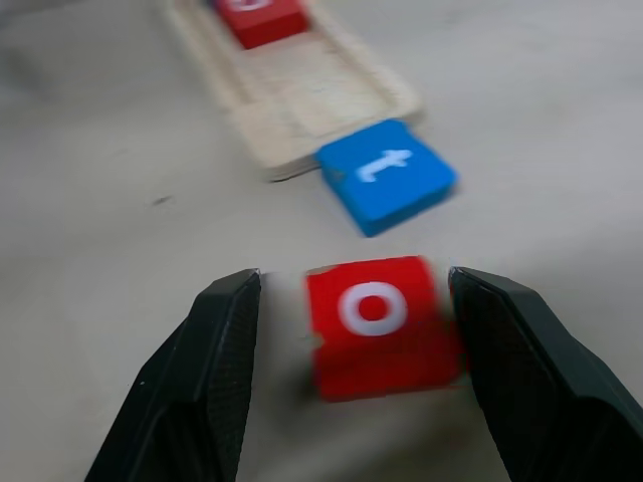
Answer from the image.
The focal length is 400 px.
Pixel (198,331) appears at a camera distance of 7 centimetres.
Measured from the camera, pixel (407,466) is 8 centimetres away.
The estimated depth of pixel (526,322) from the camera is 7 centimetres.
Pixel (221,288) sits 9 centimetres from the camera.
